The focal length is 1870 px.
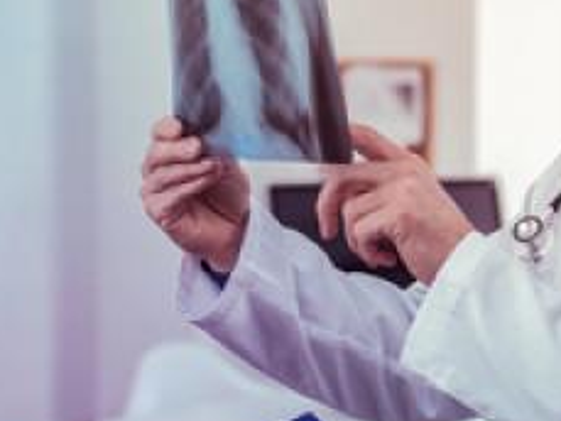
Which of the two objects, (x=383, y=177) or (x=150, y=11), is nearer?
(x=383, y=177)

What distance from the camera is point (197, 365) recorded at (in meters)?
3.82

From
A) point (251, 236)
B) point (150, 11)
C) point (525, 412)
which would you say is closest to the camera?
point (525, 412)

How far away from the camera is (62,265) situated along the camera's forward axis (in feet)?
14.6

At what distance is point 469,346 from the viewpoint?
1.46 metres

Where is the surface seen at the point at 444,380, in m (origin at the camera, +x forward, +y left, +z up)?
(1.48, -0.13, -0.13)

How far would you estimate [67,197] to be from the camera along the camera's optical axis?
14.5 feet

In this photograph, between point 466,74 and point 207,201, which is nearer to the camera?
point 207,201

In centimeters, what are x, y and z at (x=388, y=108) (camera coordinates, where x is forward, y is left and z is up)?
(490, -28, 27)

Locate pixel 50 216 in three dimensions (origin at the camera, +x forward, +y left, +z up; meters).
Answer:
(4.38, 0.54, -0.01)

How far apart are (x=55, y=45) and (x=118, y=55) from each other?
0.20 meters

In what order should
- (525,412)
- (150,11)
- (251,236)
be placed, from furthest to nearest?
(150,11) > (251,236) > (525,412)

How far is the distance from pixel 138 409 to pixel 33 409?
79cm

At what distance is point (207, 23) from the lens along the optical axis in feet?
5.12

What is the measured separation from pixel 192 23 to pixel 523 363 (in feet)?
1.32

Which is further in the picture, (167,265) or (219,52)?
(167,265)

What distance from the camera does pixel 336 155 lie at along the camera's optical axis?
149 cm

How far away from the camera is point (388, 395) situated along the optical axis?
1779 mm

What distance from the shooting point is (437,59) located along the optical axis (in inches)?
193

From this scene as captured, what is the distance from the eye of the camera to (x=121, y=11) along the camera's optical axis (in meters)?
4.51

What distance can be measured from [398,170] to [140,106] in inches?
120

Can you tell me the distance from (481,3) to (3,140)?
1.66 metres

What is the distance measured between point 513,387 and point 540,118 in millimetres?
3831
